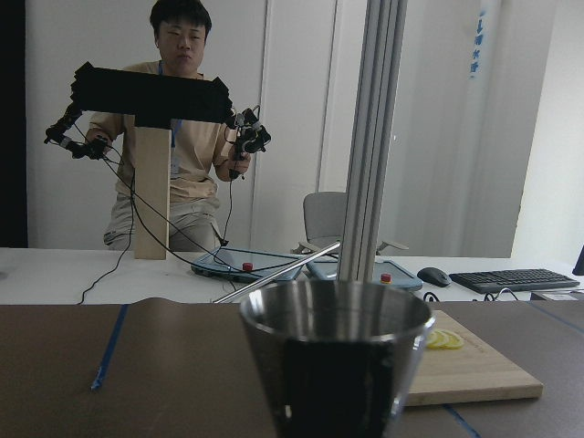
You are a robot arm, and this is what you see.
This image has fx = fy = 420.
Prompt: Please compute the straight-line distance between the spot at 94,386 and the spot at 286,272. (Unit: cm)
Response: ~69.0 centimetres

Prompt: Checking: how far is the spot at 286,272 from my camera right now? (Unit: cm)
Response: ~113.6 centimetres

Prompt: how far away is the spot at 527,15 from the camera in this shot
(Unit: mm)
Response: ~2370 millimetres

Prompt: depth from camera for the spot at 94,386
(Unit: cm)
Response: ~48.0 centimetres

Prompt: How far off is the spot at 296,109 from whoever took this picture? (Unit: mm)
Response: ~2662 millimetres

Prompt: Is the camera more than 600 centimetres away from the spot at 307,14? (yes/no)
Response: no

